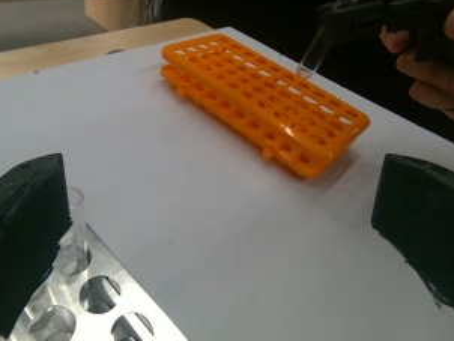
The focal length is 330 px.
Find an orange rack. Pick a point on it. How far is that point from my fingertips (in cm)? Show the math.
Where the fingertips would meet: at (215, 166), depth ~ 11.2 cm
Orange rack: at (286, 114), depth ~ 34.9 cm
Forward = object depth - fingertip depth = 34.9 - 11.2 = 23.7 cm
Right of the fingertips ~ 9.7 cm
Down from the fingertips ~ -5.1 cm
Distance = sqrt(forward**2 + right**2 + down**2) = sqrt(23.7**2 + 9.7**2 + (-5.1)**2) = 26.1 cm
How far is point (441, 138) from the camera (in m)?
0.473
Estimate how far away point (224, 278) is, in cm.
25.0
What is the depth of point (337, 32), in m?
0.242
